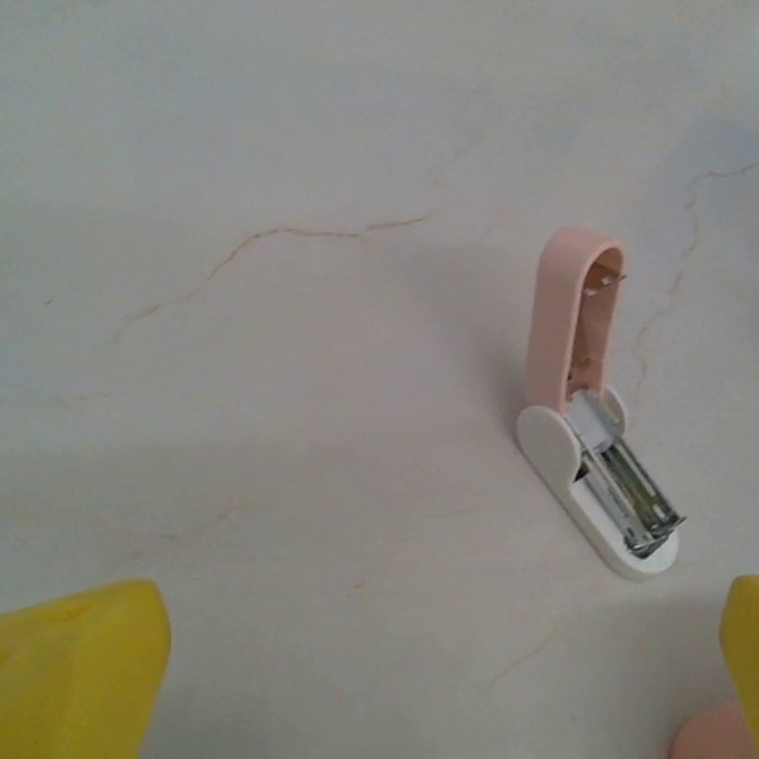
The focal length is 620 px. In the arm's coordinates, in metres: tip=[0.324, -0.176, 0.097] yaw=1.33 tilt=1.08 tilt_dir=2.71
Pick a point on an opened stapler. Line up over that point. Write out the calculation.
Opened stapler: pixel (600, 475)
Spot straight below the gripper: (342, 688)
Error right in the image ≈ 0.074 m
Error up in the image ≈ 0.061 m
Image right, in the arm's axes = (cos(yaw), sin(yaw)) = (cos(1.33), sin(1.33)) = (0.238, 0.971)
Image up, in the arm's axes = (-sin(yaw), cos(yaw)) = (-0.971, 0.238)
Move = error right · image right + error up · image up = 0.074 · (0.238, 0.971) + 0.061 · (-0.971, 0.238) = (-0.042, 0.086) m
Target = tip + move = (0.324, -0.176) + (-0.042, 0.086) = (0.282, -0.090) m
Length of the move = √((-0.042)² + 0.086²) = 0.096 m
Already lined up (within 0.02 m)? 0.096 ≥ 0.02, so no
